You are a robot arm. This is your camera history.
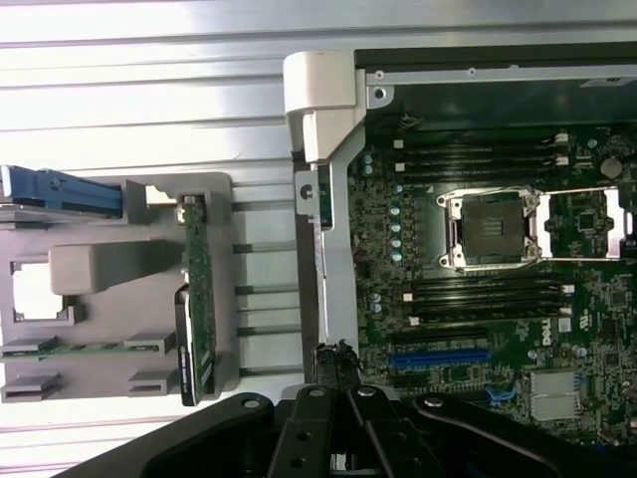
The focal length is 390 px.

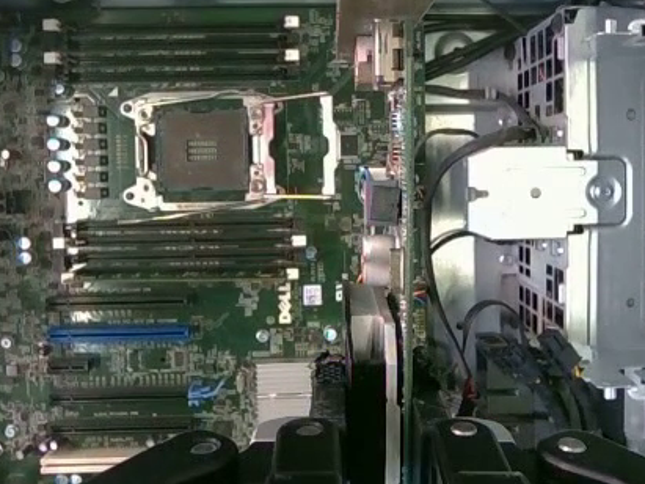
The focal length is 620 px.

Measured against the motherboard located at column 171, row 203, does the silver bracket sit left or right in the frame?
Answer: right
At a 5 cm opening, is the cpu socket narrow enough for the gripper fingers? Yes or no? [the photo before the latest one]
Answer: no
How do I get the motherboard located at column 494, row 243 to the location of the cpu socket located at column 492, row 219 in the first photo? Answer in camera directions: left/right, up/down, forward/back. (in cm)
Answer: left by 0.2, then up by 2.2, then back by 0.1
